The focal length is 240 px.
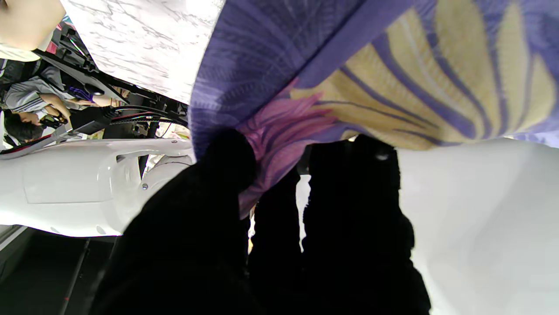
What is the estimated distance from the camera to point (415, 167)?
561 millimetres

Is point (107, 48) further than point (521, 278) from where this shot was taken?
Yes

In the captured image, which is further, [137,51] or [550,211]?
[137,51]

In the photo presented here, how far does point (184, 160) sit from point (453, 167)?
20.60 inches

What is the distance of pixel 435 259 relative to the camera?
17.82 inches

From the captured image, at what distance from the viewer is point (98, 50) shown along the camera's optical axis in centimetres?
56.6

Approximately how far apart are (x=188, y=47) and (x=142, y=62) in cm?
21.8

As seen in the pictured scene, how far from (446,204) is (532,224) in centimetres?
12.4

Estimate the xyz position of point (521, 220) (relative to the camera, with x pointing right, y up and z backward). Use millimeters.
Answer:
(409, -87, -387)

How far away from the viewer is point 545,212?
14.46 inches

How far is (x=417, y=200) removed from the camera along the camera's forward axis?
524 mm

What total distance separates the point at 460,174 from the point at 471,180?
2.1 cm

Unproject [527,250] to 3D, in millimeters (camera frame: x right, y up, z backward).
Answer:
(399, -131, -368)

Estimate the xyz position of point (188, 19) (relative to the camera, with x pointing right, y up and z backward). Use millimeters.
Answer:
(-124, 212, -341)

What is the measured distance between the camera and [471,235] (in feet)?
1.412

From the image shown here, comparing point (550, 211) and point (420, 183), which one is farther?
point (420, 183)

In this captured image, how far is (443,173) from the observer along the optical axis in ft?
1.651

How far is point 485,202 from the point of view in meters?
0.432

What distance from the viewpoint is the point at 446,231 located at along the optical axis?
0.459 meters

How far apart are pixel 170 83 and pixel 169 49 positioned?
24.0 cm

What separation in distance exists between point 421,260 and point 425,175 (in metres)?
0.185
